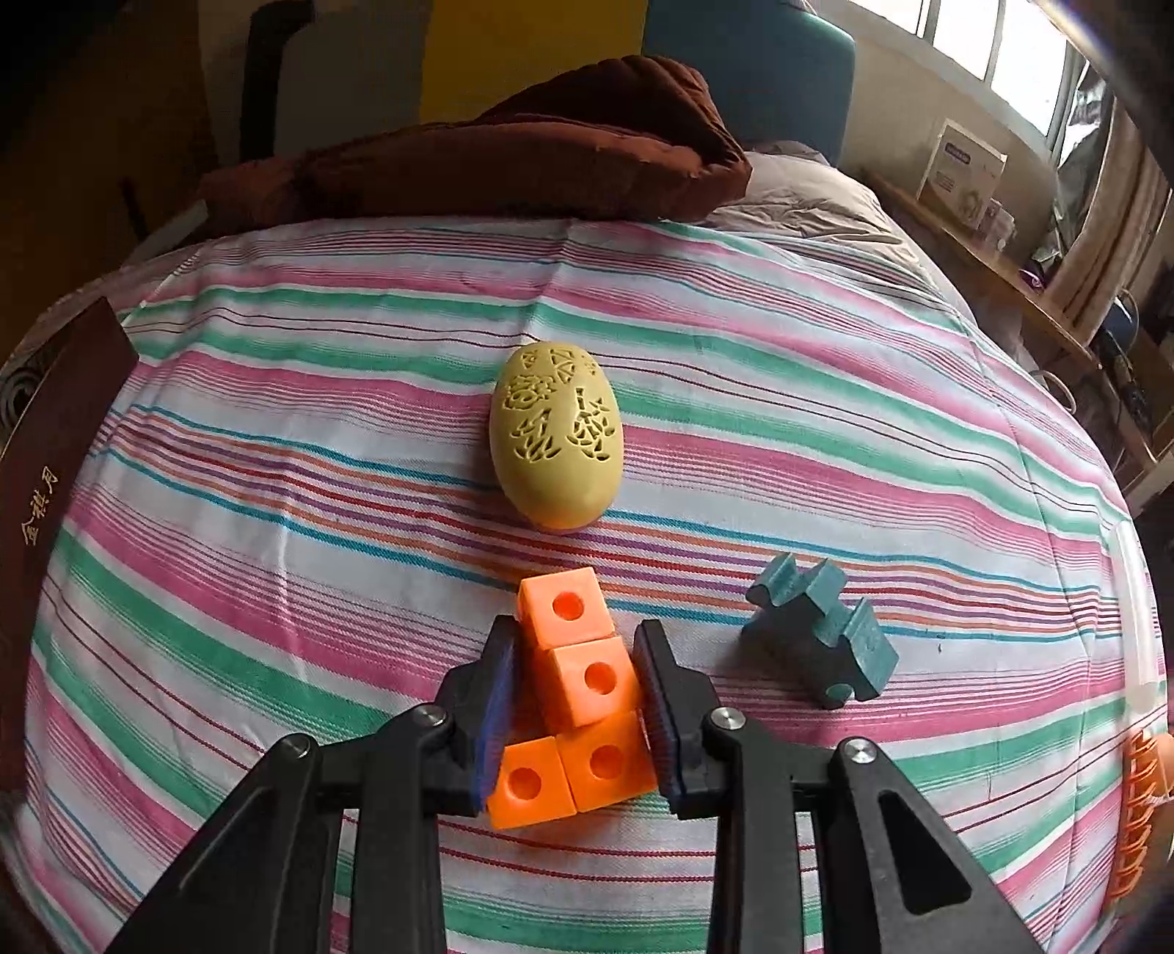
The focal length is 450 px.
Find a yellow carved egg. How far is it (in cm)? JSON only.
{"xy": [556, 441], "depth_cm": 12.9}
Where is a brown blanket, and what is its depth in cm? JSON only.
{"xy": [529, 155], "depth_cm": 21.7}
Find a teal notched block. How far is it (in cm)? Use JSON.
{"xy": [822, 639], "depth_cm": 10.5}
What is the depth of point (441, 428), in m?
0.158
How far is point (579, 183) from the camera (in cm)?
22.7
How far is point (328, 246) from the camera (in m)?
0.233
